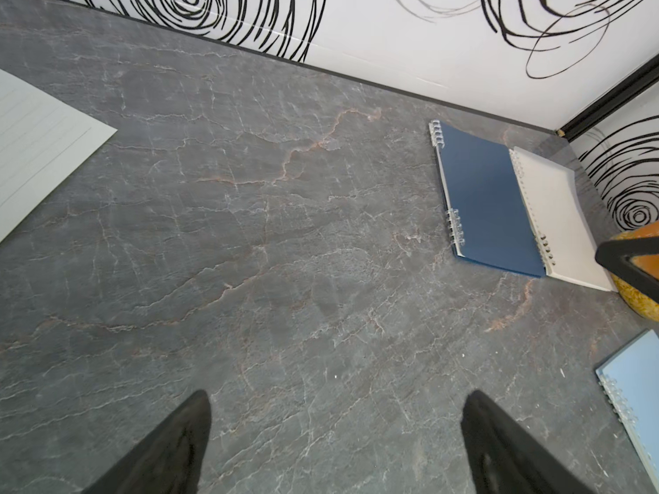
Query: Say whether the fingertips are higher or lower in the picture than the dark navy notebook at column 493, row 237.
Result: lower
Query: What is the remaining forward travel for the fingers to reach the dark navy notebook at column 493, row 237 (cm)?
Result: 27.6 cm
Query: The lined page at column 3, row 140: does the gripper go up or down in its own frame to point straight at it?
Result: up
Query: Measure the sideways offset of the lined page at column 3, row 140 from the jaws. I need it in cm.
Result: left by 23.4 cm
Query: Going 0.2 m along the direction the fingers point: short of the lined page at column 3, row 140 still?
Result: no
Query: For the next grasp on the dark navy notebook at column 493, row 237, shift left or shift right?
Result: right
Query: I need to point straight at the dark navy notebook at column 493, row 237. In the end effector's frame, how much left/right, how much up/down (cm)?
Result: right by 20.0 cm, down by 9.1 cm
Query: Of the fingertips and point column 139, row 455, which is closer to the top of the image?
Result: the fingertips
